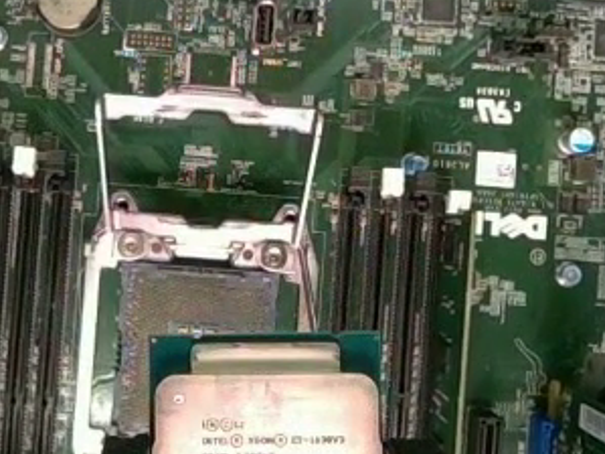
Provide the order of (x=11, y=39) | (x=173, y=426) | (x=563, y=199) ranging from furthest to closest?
(x=563, y=199)
(x=11, y=39)
(x=173, y=426)

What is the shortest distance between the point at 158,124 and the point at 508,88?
0.117 metres

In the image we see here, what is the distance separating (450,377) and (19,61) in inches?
6.71

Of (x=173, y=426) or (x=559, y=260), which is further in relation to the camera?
(x=559, y=260)

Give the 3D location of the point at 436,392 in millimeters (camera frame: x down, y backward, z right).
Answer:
(52, -266, 42)

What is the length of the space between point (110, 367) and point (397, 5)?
0.153 m

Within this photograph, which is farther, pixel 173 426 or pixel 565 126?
pixel 565 126

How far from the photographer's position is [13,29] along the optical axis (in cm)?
25.3

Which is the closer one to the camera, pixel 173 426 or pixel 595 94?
pixel 173 426

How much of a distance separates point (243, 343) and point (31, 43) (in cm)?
15.0

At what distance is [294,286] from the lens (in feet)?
0.867

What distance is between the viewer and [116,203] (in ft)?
0.843

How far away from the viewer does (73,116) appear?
25.7 cm

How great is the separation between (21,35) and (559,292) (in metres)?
0.197

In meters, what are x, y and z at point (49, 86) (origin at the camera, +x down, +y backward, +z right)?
(-0.046, -0.256, -0.084)

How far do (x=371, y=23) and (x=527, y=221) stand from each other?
8.3 centimetres

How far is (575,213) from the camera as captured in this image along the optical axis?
0.274 m

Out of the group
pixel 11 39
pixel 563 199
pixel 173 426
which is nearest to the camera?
pixel 173 426

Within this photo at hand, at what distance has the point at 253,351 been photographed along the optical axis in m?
0.156

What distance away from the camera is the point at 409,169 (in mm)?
267

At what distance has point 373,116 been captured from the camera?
26.7cm

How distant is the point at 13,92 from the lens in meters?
0.255

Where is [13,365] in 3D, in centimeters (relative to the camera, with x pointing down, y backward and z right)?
(4.5, -25.6, -9.4)
